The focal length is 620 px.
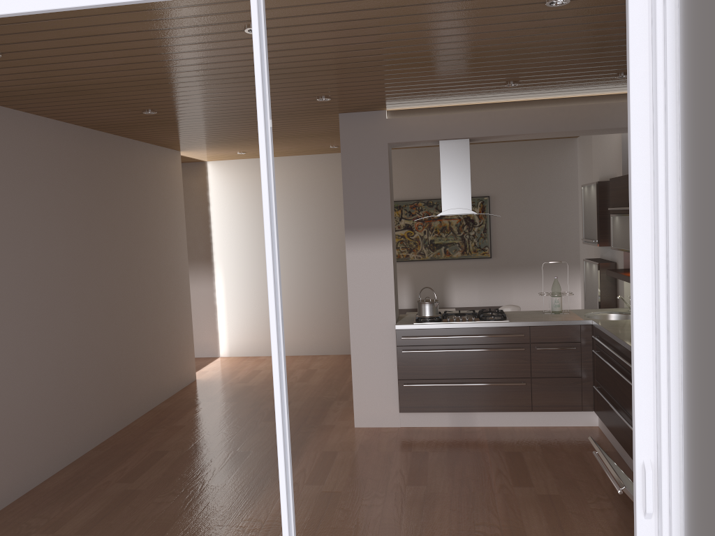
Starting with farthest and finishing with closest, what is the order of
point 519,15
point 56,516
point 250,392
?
point 250,392, point 56,516, point 519,15

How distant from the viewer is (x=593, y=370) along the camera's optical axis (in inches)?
197

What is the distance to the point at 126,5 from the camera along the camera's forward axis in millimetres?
2488

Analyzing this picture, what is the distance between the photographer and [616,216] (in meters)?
5.05

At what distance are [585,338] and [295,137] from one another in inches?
138

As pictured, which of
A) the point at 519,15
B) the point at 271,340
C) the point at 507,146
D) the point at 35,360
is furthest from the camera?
the point at 507,146

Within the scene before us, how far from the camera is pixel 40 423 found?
14.9 ft

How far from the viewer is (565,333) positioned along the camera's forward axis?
503 centimetres

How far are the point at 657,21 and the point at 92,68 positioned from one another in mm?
2881

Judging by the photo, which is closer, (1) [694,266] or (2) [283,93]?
(1) [694,266]

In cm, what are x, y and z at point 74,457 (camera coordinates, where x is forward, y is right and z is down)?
(493, -226, 151)

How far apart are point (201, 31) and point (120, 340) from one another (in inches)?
144

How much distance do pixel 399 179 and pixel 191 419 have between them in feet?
13.2

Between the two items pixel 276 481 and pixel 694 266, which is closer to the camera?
pixel 694 266

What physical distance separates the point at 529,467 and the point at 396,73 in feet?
9.34

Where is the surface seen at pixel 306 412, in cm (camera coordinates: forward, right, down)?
(591, -49, 138)

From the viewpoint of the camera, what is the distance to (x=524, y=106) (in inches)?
198

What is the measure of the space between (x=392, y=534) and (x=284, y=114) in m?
3.32

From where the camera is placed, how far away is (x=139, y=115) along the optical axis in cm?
485

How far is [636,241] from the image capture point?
1739 mm

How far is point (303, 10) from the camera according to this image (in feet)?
8.65

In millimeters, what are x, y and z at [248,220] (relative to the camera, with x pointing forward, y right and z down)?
(8402, -1473, -649)

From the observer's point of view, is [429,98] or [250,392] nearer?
[429,98]
